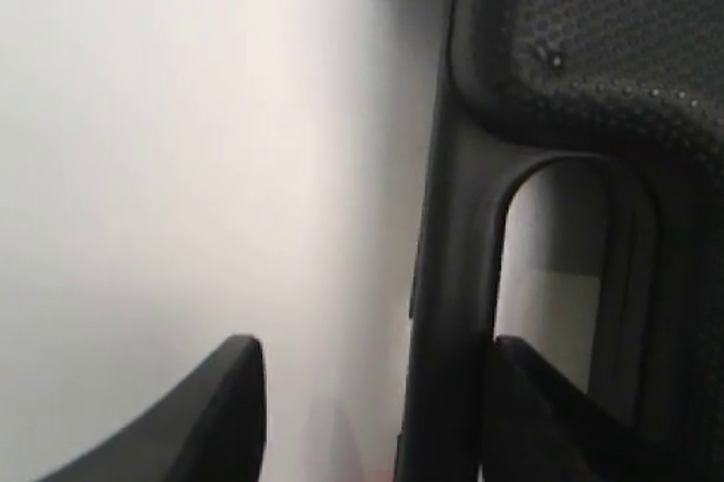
Prompt: Working left-to-right across the frame, which of the textured lid seen at 674,65 and the handle bar seen at 453,343 gets handled last, the textured lid seen at 674,65 or the handle bar seen at 453,343?
Response: the textured lid

Prompt: To help someone find the textured lid seen at 674,65, should I tell them to look left of the handle bar seen at 453,343 in the image?
Response: no

Prompt: Scanning the photo from top to bottom, which of the handle bar seen at 453,343 or the textured lid seen at 674,65 would you reach last?
Response: the handle bar

